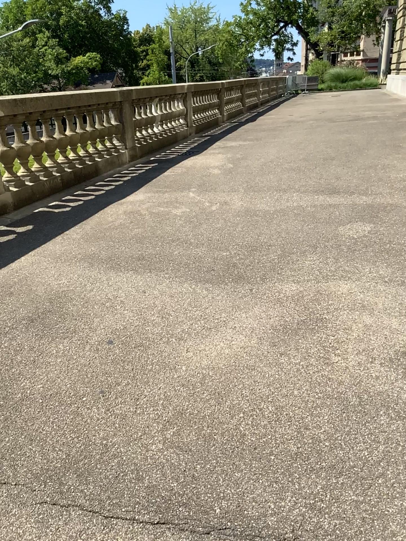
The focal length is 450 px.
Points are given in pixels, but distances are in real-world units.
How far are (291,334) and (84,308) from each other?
1.17 m

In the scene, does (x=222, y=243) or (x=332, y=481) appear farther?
(x=222, y=243)

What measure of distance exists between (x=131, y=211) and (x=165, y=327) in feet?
7.48

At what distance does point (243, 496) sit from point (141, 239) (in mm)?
2512

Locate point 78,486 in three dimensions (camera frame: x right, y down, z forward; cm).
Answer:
(-39, 69, 141)

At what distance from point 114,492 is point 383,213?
3.27 metres

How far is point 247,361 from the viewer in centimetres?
202

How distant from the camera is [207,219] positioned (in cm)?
396

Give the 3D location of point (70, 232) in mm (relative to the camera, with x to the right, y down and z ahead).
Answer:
(-1150, -279, 3916)

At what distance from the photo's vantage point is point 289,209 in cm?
412

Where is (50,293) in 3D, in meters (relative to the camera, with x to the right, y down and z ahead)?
(-0.93, 0.18, 2.77)

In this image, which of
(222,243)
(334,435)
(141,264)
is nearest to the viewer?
(334,435)

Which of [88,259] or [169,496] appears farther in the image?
[88,259]

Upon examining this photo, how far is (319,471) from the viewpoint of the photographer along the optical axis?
144 centimetres

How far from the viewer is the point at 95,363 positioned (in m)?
2.05

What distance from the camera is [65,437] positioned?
5.30 feet

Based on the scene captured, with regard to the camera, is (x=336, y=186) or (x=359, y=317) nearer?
(x=359, y=317)

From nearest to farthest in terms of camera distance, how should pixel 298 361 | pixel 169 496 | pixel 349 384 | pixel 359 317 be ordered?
1. pixel 169 496
2. pixel 349 384
3. pixel 298 361
4. pixel 359 317

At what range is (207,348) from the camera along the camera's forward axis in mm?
2127

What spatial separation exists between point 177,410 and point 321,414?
0.54m

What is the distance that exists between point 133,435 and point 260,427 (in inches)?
18.0

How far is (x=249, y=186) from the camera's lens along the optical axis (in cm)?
495

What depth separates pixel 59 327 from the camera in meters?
2.37
